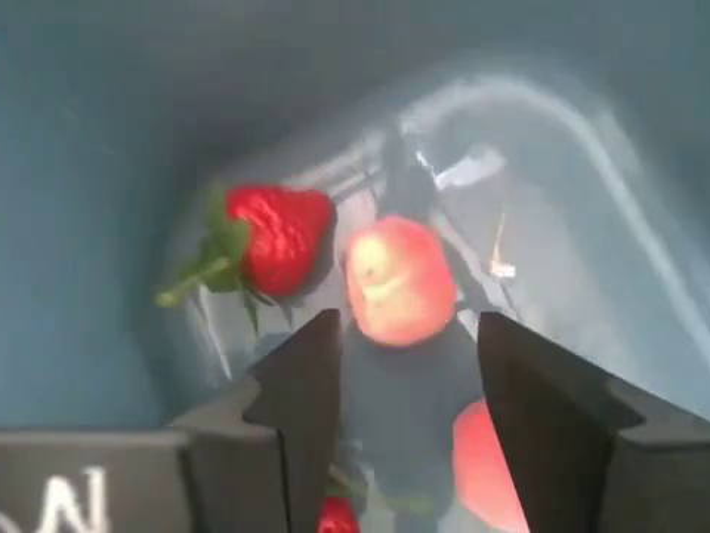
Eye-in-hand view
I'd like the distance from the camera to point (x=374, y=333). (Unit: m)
Approximately 0.125 metres.
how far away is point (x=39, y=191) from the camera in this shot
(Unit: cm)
Approximately 9.7 centimetres.
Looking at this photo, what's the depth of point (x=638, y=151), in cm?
Approximately 14.2 centimetres.
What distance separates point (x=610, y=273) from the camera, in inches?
Approximately 5.7 inches.
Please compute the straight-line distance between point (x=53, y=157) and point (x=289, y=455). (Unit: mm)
Approximately 76 millimetres.
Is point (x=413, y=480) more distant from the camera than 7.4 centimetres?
Yes.
